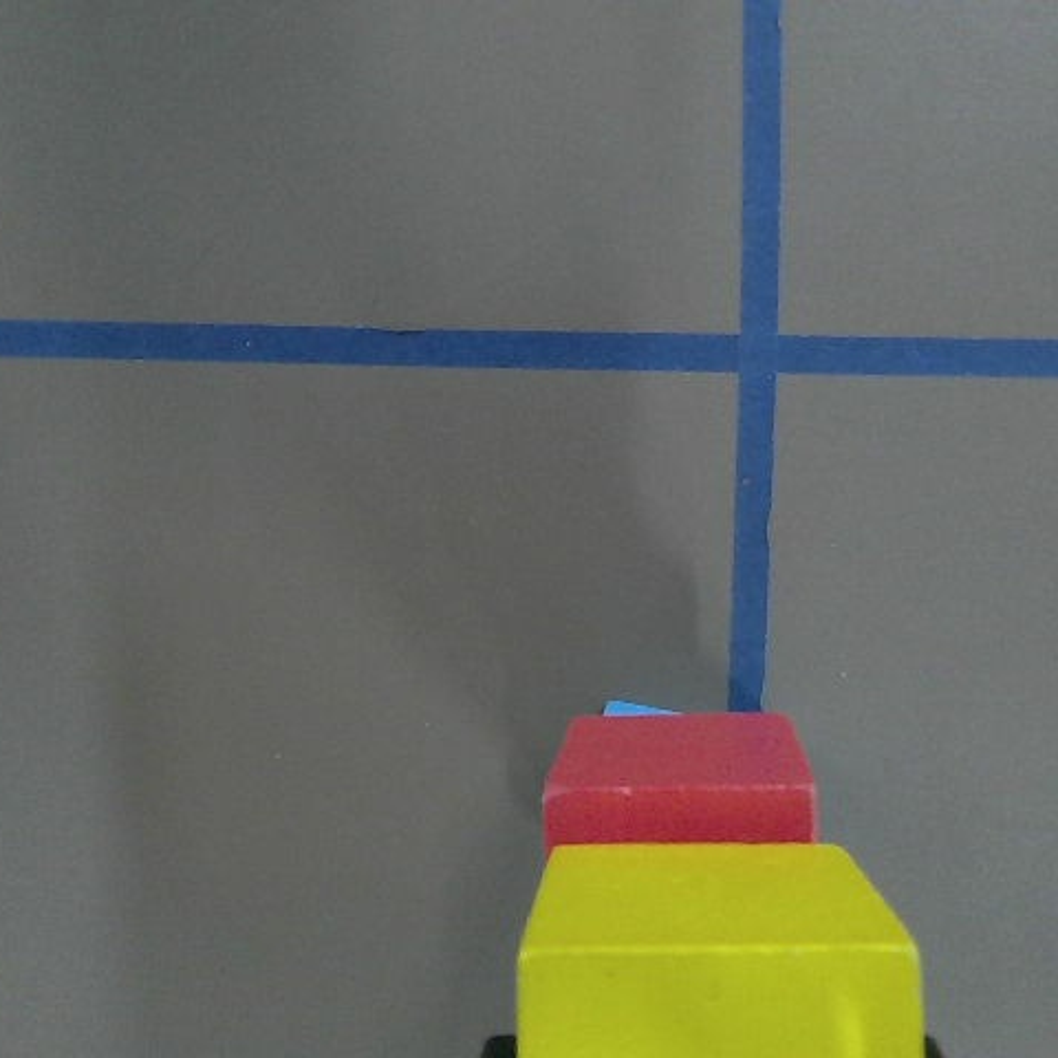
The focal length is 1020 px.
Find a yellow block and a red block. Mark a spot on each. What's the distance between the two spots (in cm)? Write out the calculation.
Yellow block: pixel (664, 948), depth: about 14.0 cm
Red block: pixel (697, 776), depth: about 19.2 cm
Offset in the image plane: about 1.3 cm
Depth offset = 19.2 - 14.0 = 5.2 cm
Straight-line distance = sqrt(offset in the image plane^2 + depth offset^2) = sqrt(1.3^2 + 5.2^2) = 5.4 cm
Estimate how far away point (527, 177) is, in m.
0.268
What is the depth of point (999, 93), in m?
0.262
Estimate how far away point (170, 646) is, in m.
0.284
